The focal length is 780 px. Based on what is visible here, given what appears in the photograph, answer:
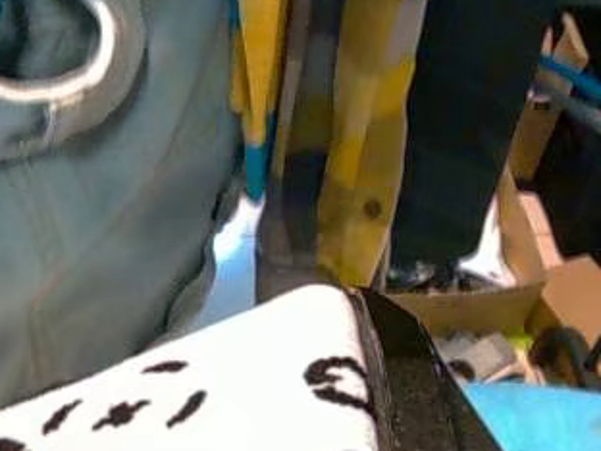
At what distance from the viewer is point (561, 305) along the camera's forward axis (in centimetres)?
106.7

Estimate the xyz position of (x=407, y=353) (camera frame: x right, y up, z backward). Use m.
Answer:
(0.011, -0.014, -0.085)

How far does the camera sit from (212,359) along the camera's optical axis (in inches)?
3.46

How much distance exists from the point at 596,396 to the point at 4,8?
827 mm

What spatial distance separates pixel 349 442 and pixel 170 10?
29.2 cm

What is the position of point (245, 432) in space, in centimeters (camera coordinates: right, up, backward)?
(-0.5, -2.0, -7.6)

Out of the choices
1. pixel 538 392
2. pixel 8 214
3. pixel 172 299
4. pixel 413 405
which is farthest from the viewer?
pixel 538 392

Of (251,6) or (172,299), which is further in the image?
(172,299)

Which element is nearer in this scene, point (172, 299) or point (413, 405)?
point (413, 405)

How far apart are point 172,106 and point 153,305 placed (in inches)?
5.40

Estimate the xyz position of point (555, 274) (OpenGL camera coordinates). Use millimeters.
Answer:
(355, -68, -1100)

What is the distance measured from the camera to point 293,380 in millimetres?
81

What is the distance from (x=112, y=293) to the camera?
391 millimetres

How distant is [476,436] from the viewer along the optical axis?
0.077 meters

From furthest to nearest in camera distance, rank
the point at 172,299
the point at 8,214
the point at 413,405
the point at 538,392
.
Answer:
the point at 538,392 > the point at 172,299 > the point at 8,214 > the point at 413,405

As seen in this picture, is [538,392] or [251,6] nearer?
[251,6]

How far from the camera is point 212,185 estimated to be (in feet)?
1.396

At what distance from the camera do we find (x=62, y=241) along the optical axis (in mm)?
331

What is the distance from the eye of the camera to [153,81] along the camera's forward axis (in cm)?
33.2

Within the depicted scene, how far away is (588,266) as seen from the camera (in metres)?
1.131

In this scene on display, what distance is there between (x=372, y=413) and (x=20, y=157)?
0.802ft

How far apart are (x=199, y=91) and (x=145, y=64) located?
4.9cm

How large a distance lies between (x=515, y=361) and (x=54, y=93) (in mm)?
910
